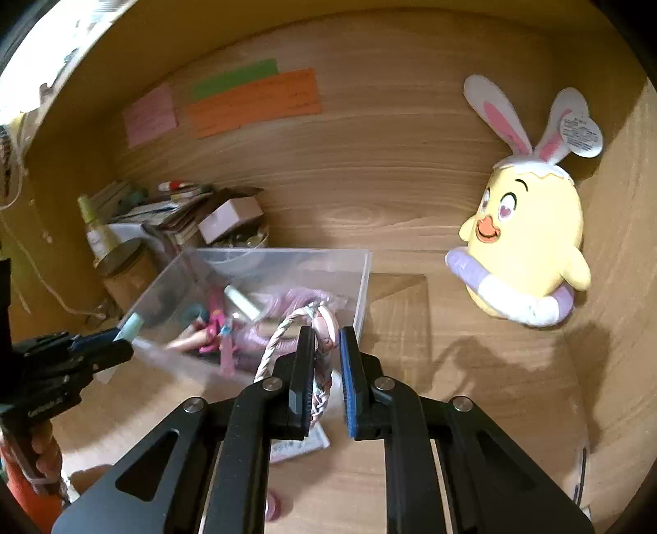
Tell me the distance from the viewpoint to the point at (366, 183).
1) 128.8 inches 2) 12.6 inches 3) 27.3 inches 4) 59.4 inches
2) 12.6 inches

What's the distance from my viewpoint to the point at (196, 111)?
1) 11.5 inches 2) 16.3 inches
1) 11.5 inches

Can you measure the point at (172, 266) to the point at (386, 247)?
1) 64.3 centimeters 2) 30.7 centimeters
2) 30.7 centimeters

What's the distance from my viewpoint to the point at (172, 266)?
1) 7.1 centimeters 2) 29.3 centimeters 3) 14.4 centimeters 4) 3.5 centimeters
2) 29.3 centimeters

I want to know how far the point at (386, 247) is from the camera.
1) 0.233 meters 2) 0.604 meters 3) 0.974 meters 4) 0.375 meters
4) 0.375 meters

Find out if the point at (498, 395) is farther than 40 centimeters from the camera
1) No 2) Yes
1) No

